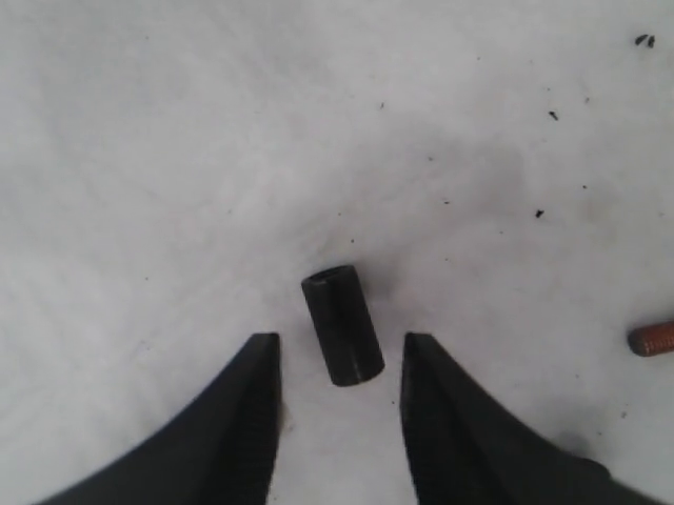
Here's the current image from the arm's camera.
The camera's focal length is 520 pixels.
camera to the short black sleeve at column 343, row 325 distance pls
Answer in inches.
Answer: About 6.4 inches.
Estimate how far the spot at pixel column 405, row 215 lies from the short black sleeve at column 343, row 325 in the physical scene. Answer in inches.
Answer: About 1.7 inches.
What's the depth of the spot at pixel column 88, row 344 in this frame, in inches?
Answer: About 6.5 inches.
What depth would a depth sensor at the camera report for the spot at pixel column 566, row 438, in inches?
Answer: About 7.5 inches.
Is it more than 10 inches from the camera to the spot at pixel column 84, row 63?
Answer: Nope.
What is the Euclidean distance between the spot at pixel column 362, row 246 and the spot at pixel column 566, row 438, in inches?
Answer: About 4.1 inches.
